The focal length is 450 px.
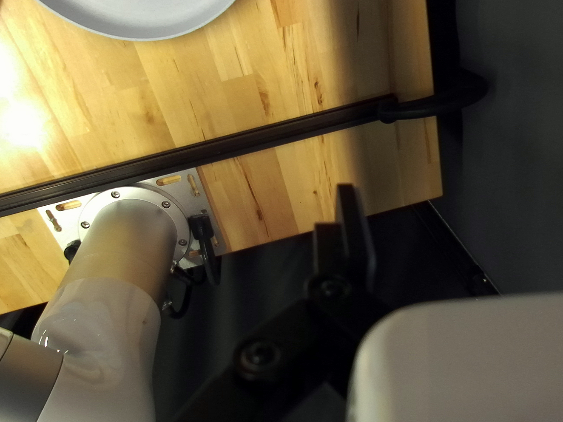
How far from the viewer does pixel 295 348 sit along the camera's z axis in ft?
0.311

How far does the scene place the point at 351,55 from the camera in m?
0.474

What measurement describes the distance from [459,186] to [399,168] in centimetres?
20.9

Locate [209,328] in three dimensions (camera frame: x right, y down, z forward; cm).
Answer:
(-12.1, 19.9, 77.2)

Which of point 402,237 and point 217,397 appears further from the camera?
point 402,237

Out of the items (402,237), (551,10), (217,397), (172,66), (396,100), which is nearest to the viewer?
(217,397)

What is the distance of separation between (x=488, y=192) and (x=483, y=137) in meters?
0.080

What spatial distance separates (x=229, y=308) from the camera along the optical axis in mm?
794

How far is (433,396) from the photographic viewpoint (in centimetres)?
6.4

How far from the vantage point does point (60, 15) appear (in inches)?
16.28

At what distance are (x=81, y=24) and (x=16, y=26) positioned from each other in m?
0.069

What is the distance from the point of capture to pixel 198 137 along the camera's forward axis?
0.505 m

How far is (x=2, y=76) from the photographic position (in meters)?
0.458

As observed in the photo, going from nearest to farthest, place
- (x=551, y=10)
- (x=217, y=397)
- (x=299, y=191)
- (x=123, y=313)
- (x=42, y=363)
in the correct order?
(x=217, y=397), (x=42, y=363), (x=123, y=313), (x=551, y=10), (x=299, y=191)

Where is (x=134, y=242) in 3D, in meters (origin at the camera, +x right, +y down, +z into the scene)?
(-0.141, 0.030, 0.442)

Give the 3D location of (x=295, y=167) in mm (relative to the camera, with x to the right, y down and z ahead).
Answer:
(17, -52, 533)

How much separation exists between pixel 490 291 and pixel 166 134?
52.2cm

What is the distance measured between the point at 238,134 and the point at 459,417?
46.7cm

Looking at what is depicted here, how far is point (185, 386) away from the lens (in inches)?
27.68

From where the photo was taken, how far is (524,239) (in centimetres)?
55.7

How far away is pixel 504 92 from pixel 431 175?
4.92 inches
